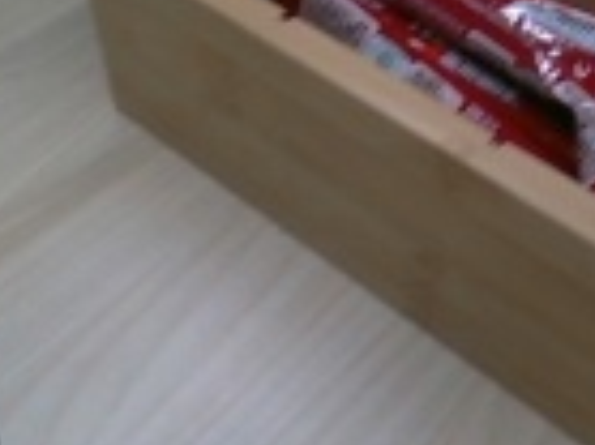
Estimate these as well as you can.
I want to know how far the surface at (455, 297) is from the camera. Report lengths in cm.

About 25.2 cm.

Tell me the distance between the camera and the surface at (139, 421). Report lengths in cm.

Approximately 25.8 cm.

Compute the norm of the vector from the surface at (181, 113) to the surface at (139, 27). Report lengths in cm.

Roughly 3.0 cm in a straight line.

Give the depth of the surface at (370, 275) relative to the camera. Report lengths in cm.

Estimated at 27.8 cm.

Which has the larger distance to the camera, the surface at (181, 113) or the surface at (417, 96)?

It's the surface at (181, 113).

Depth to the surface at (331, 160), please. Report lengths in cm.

25.8 cm.

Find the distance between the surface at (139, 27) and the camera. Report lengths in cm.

Somewhere near 29.5 cm.

